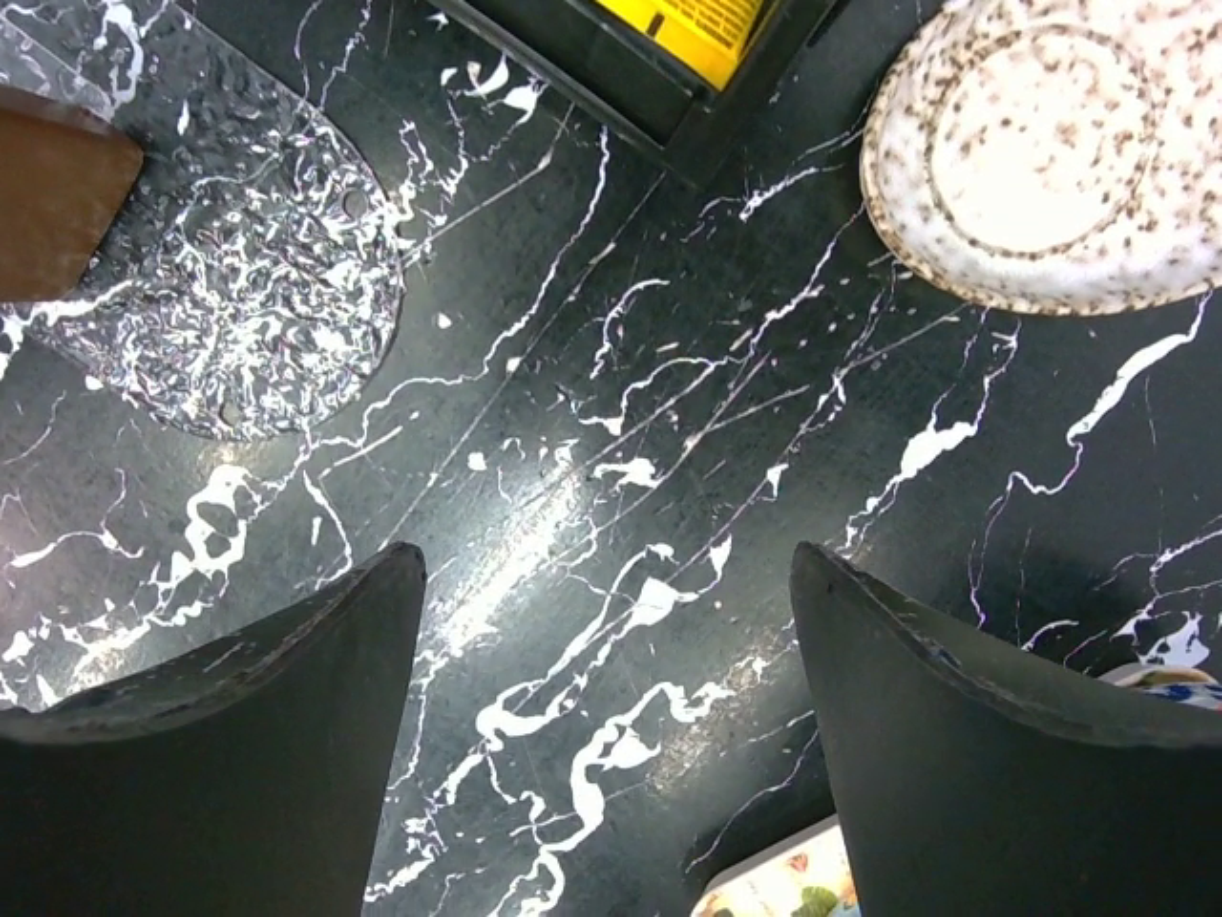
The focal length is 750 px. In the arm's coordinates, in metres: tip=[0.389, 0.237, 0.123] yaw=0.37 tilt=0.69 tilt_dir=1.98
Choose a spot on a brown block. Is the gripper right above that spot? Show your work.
Brown block: at (69, 167)
Where the gripper would land: (625, 465)
Gap right in the image ~ -0.158 m
Gap up in the image ~ 0.094 m
Image right, in the arm's axes = (cos(yaw), sin(yaw)) = (cos(0.37), sin(0.37)) = (0.932, 0.362)
Image up, in the arm's axes = (-sin(yaw), cos(yaw)) = (-0.362, 0.932)
Move = gap right * image right + gap up * image up = -0.158 * (0.932, 0.362) + 0.094 * (-0.362, 0.932) = (-0.181, 0.030) m
Target = tip + move = (0.389, 0.237) + (-0.181, 0.030) = (0.208, 0.267) m
Distance to move = sqrt((-0.181)**2 + 0.030**2) = 0.183 m
Lined up (within 0.02 m)? 0.183 >= 0.02, so no
